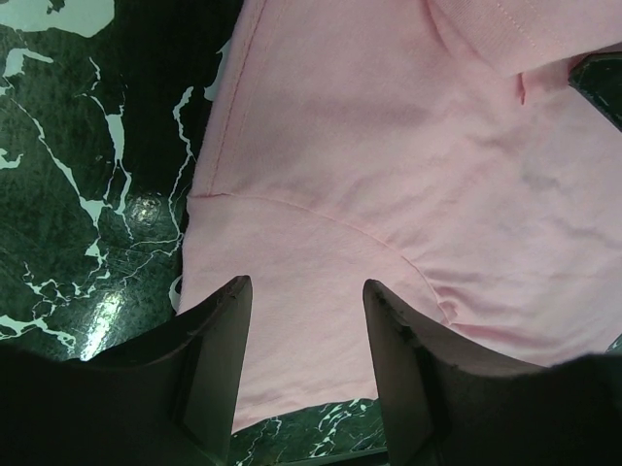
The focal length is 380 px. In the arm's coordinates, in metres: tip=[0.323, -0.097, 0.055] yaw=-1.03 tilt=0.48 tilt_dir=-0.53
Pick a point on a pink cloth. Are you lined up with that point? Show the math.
Pink cloth: at (406, 145)
Where the gripper would land: (272, 229)
Offset right in the image ~ 0.070 m
Offset up in the image ~ 0.031 m
Image right, in the arm's axes = (cos(yaw), sin(yaw)) = (cos(-1.03), sin(-1.03)) = (0.515, -0.857)
Image up, in the arm's axes = (-sin(yaw), cos(yaw)) = (0.857, 0.515)
Move = offset right * image right + offset up * image up = 0.070 * (0.515, -0.857) + 0.031 * (0.857, 0.515) = (0.063, -0.044) m
Target = tip + move = (0.323, -0.097) + (0.063, -0.044) = (0.386, -0.141) m
Length of the move = sqrt(0.063**2 + (-0.044)**2) = 0.077 m
Lined up (within 0.02 m)? 0.077 >= 0.02, so no
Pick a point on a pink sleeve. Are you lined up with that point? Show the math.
Pink sleeve: at (549, 31)
Where the gripper would land: (272, 229)
Offset right in the image ~ 0.106 m
Offset up in the image ~ 0.082 m
Image right, in the arm's axes = (cos(yaw), sin(yaw)) = (cos(-1.03), sin(-1.03)) = (0.515, -0.857)
Image up, in the arm's axes = (-sin(yaw), cos(yaw)) = (0.857, 0.515)
Move = offset right * image right + offset up * image up = 0.106 * (0.515, -0.857) + 0.082 * (0.857, 0.515) = (0.125, -0.049) m
Target = tip + move = (0.323, -0.097) + (0.125, -0.049) = (0.448, -0.146) m
Length of the move = sqrt(0.125**2 + (-0.049)**2) = 0.134 m
Lined up (within 0.02 m)? 0.134 >= 0.02, so no
